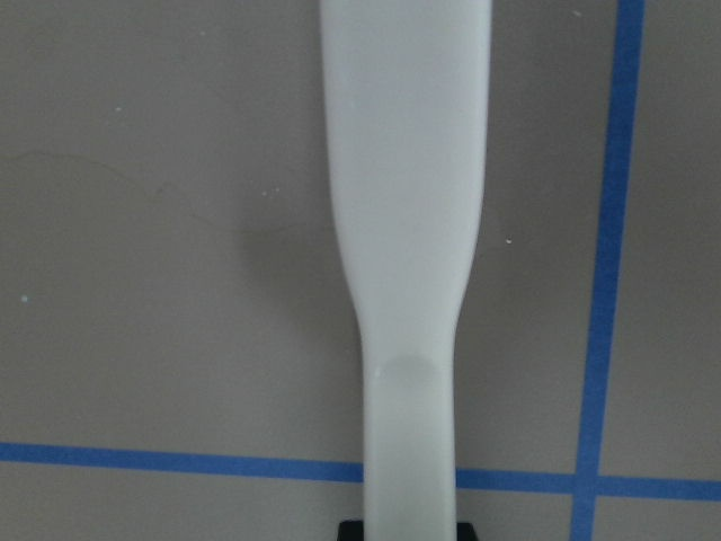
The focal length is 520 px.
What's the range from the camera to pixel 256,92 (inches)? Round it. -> 8in
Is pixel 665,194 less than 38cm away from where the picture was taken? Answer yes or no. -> yes
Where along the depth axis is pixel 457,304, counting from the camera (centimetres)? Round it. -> 18cm
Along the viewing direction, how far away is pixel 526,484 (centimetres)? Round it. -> 24cm
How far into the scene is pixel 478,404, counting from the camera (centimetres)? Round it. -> 23cm
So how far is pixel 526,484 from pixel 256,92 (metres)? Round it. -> 0.21m
